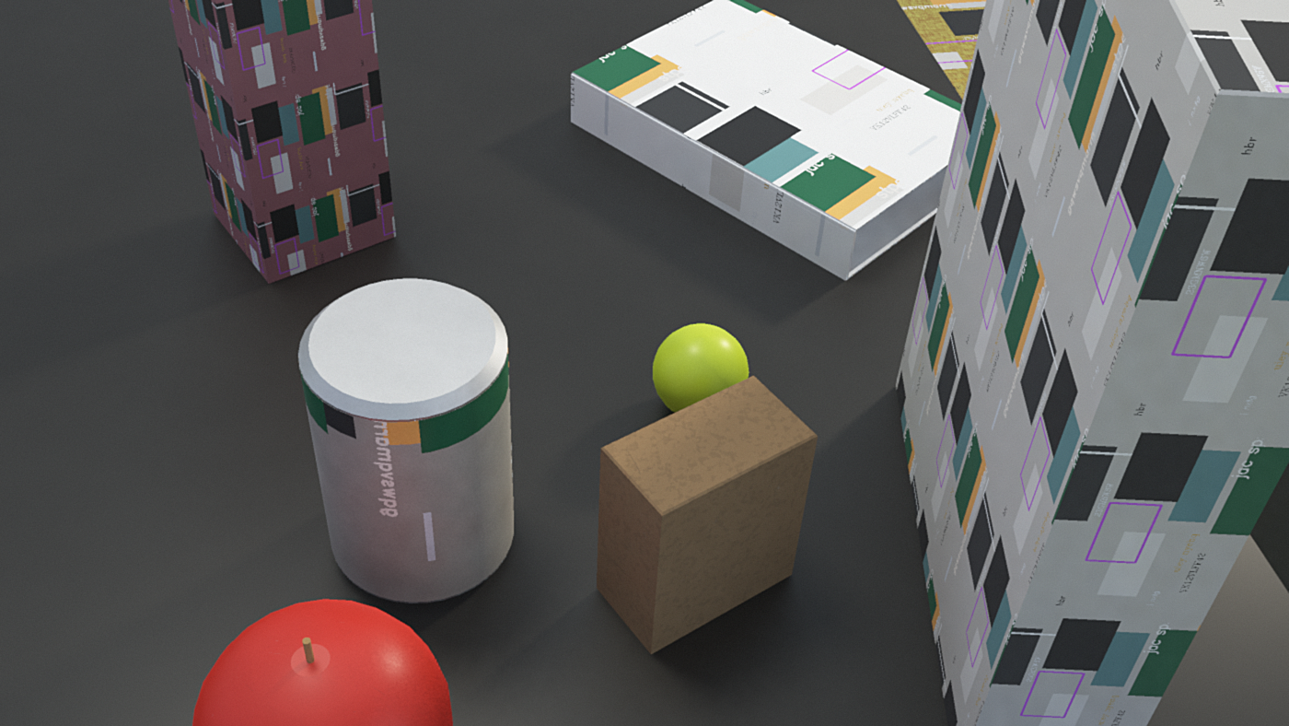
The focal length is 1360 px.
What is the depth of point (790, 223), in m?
0.701
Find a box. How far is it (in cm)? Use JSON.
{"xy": [702, 510], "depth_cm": 48.1}
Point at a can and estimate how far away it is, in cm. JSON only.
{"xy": [412, 437], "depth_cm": 46.8}
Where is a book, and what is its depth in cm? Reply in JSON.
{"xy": [776, 129], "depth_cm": 73.4}
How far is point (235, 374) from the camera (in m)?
0.625
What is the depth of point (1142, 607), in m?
0.419
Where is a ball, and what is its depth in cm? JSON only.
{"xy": [697, 365], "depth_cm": 58.8}
